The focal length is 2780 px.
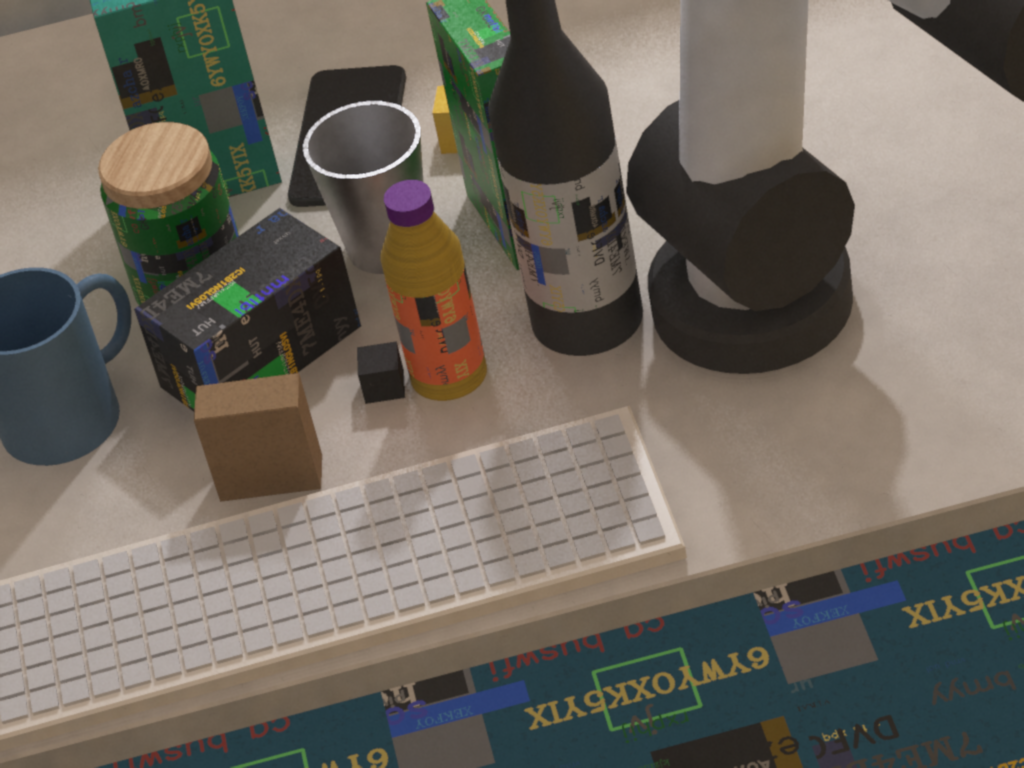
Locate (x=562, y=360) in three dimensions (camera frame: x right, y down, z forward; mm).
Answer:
(33, -16, 1842)

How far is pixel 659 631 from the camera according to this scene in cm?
279.4

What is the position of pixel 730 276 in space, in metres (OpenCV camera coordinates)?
(0.136, -0.067, 1.736)

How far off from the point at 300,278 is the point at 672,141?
263 mm

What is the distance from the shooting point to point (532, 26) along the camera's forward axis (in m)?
1.68

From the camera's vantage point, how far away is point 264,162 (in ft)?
6.57

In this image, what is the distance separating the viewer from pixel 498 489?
174.5cm

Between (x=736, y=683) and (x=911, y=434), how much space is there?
101.9cm

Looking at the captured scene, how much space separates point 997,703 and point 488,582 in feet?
3.61

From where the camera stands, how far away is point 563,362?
1841 millimetres

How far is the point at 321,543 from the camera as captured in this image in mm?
1733

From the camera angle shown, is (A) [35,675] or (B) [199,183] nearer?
(A) [35,675]

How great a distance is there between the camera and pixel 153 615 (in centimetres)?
171.1

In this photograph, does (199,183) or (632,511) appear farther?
(199,183)

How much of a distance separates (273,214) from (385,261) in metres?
0.14

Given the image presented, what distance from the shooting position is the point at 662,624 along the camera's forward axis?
110.23 inches

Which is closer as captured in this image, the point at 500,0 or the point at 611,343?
the point at 611,343

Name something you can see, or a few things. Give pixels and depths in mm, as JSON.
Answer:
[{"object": "mug", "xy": [59, 371], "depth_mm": 1795}, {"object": "box", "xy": [258, 437], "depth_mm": 1756}]
